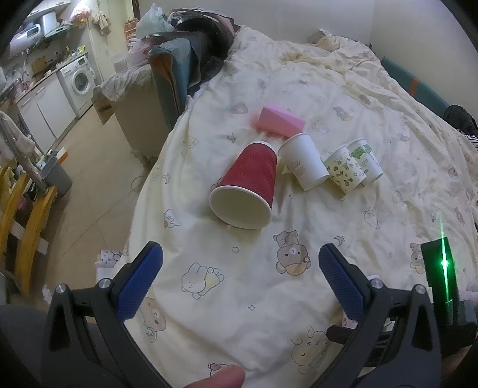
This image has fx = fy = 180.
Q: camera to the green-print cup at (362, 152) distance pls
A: Roughly 29.4 cm
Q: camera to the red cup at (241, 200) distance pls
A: Roughly 22.5 cm
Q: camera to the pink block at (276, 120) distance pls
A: Roughly 36.4 cm
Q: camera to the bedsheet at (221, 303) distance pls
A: Roughly 19.0 cm
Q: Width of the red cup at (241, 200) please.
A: Roughly 7.4 cm
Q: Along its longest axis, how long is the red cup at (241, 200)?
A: Roughly 12.6 cm
